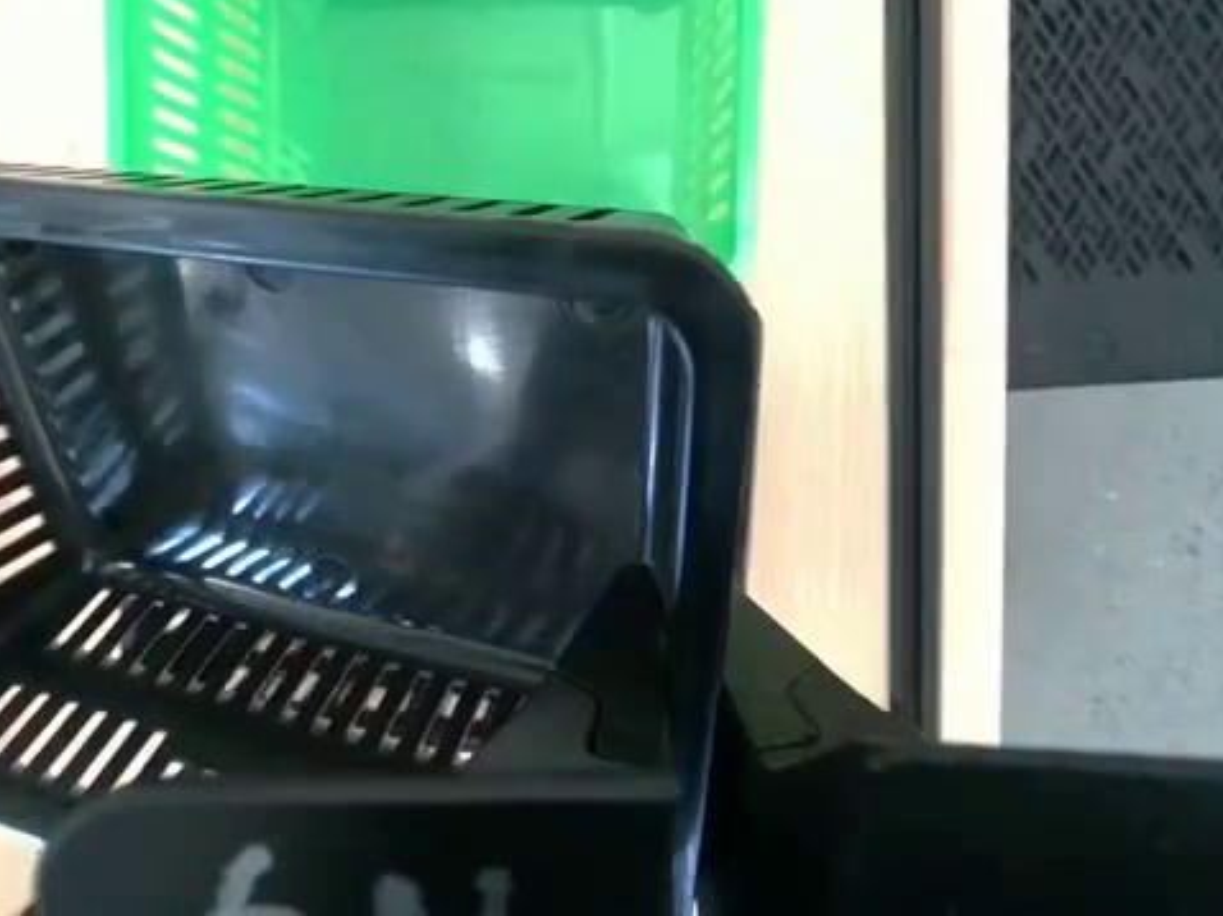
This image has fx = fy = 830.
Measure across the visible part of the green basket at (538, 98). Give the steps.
Actual size ≈ 15.1 cm
Opposite edges: (113, 129), (756, 129)
Size in pixels = 756 − 113 = 643 px
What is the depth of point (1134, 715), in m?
1.093
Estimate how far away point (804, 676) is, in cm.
7.3
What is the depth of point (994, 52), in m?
0.257
